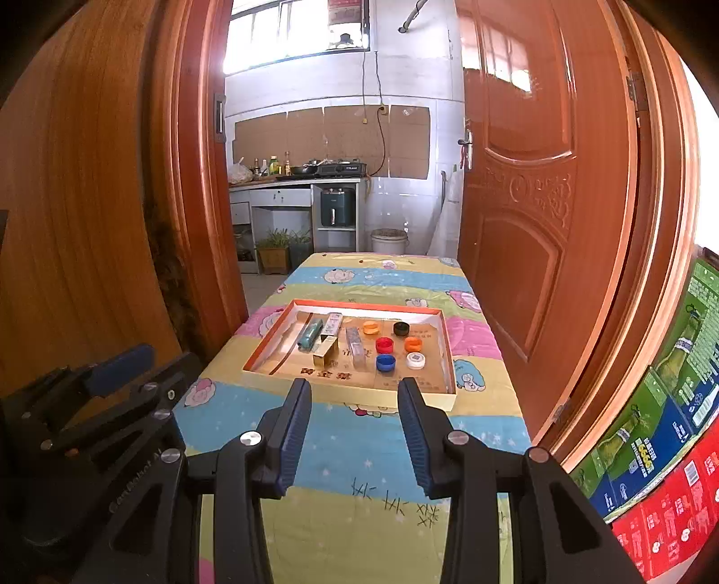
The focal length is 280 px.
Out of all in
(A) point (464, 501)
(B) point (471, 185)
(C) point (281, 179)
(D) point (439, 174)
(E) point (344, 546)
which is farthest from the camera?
(D) point (439, 174)

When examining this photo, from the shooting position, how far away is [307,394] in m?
0.115

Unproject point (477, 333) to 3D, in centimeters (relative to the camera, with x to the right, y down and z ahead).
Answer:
(23.5, 3.9, 50.1)

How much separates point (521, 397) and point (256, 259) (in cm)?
206.6

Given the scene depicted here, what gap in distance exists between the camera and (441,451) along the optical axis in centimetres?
7.4

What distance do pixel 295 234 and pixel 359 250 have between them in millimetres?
588

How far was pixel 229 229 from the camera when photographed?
18.98 inches

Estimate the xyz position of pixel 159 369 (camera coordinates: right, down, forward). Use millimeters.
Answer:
(-104, 29, 116)

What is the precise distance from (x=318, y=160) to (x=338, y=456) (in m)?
2.400

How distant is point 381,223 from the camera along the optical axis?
91.26 inches

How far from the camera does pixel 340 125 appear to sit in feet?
6.432

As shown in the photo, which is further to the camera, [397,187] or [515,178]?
[397,187]

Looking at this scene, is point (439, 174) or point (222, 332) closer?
point (222, 332)

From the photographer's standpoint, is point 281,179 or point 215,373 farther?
point 281,179

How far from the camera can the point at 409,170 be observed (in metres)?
2.085

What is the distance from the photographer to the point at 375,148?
2.029 meters

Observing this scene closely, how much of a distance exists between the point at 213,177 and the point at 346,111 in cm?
212.3

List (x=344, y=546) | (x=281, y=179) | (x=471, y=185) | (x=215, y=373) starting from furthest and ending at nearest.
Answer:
(x=281, y=179)
(x=471, y=185)
(x=215, y=373)
(x=344, y=546)

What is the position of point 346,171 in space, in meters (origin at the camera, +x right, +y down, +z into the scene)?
(-0.072, -0.968, 1.704)

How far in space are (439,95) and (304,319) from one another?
2351 millimetres

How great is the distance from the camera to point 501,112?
0.683m

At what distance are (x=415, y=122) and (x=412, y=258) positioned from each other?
69.75 inches

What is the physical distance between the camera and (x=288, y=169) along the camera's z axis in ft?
6.883
